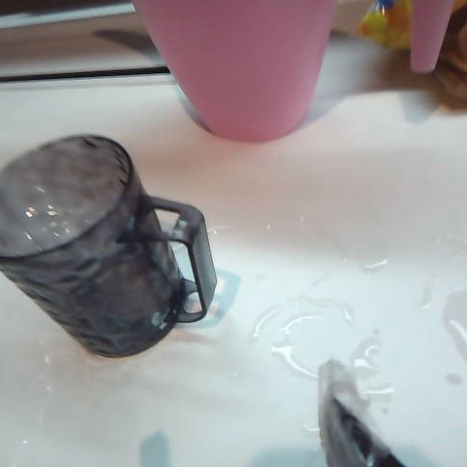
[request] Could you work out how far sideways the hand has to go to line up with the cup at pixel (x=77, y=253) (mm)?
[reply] left: 38
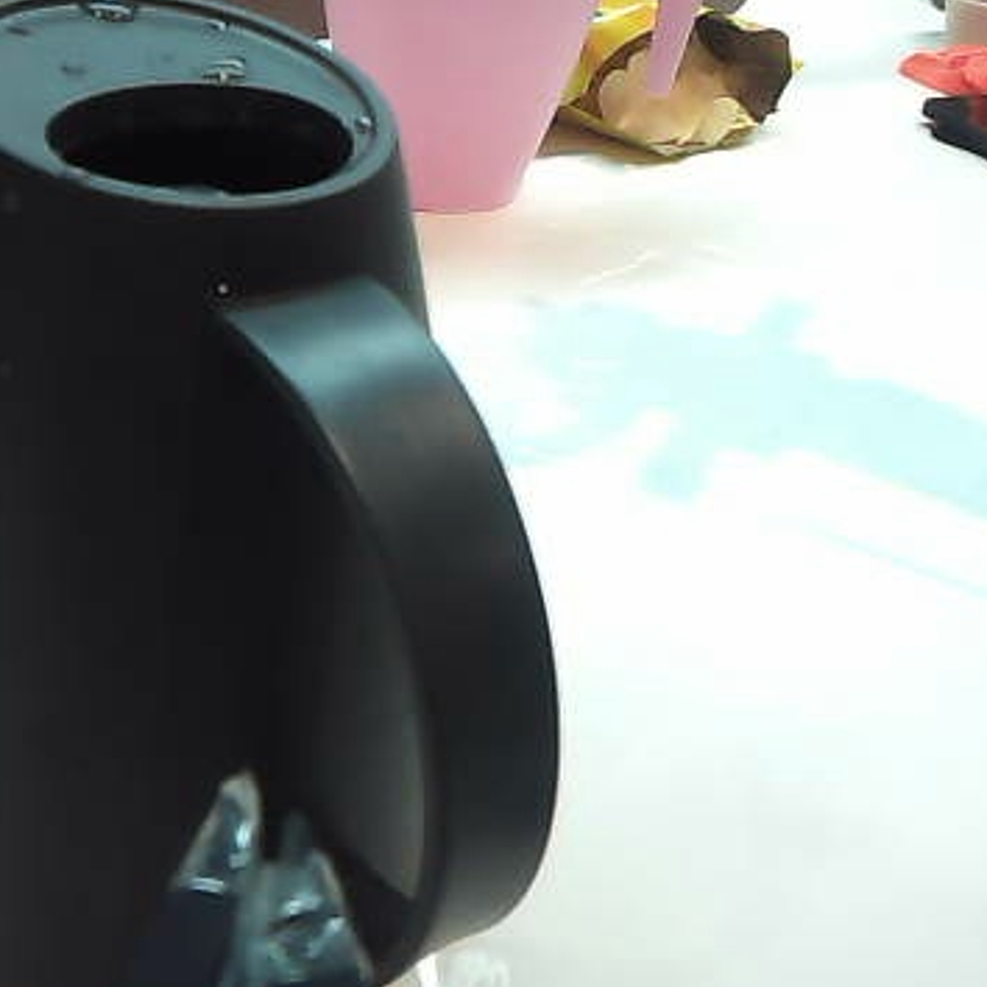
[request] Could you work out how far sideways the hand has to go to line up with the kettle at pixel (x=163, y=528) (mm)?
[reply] left: 25
